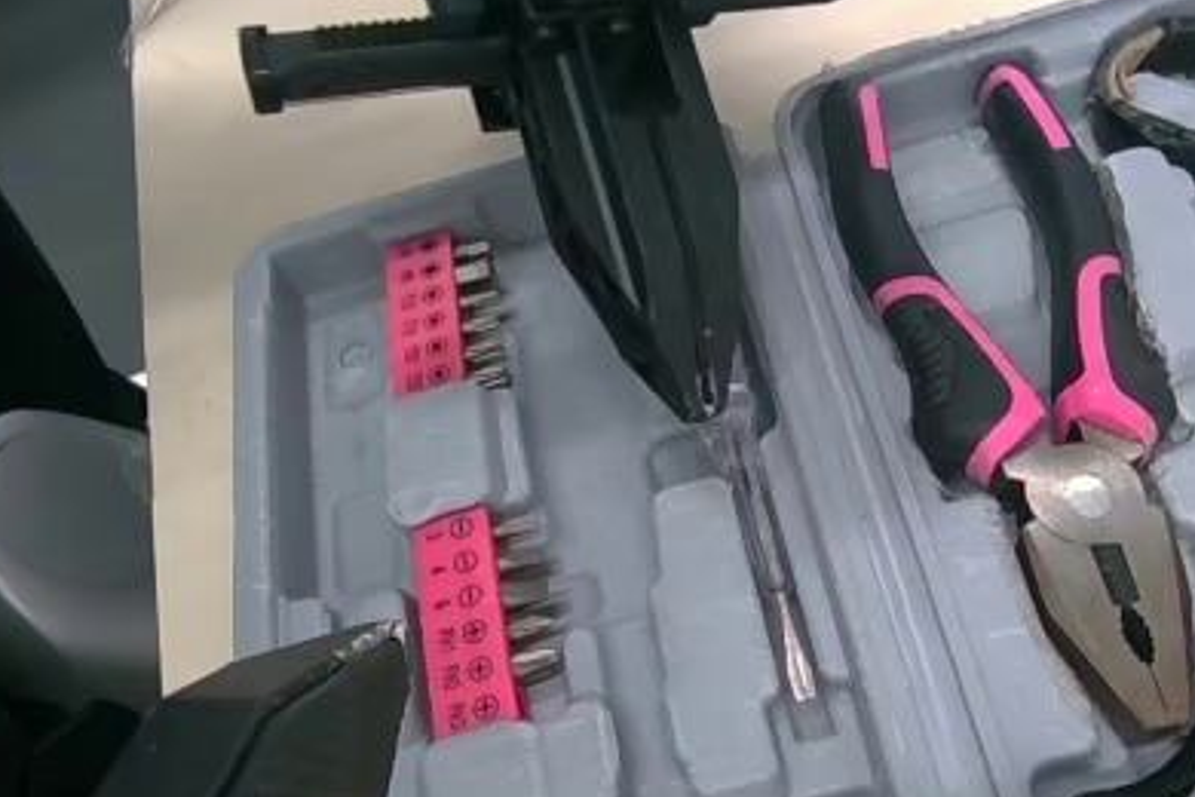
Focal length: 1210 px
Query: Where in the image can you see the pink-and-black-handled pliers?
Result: (x=945, y=378)
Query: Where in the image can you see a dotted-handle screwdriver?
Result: I don't see a dotted-handle screwdriver.
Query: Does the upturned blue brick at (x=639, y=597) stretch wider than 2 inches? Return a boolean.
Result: This photo doesn't show any upturned blue brick.
